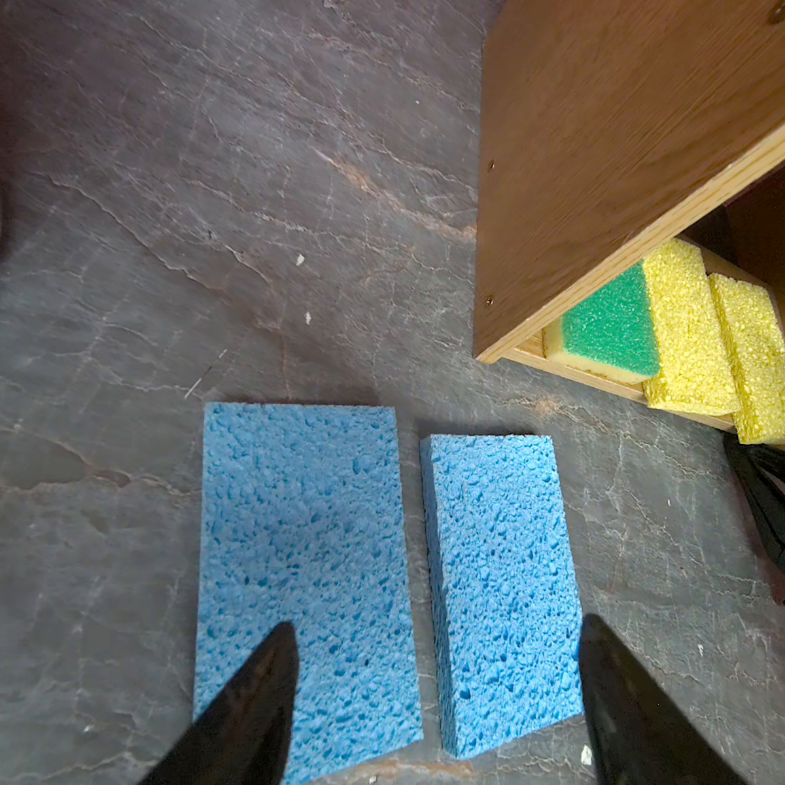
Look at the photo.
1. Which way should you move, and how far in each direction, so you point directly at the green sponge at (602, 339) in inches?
Right: 3.7in, then up: 0.1in
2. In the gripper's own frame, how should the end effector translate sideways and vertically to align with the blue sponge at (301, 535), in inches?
Left: 1.9in, then down: 1.2in
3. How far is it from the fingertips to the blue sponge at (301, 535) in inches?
About 3.4in
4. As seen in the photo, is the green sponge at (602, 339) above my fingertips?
Yes
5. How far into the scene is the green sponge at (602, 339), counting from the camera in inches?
About 9.6in
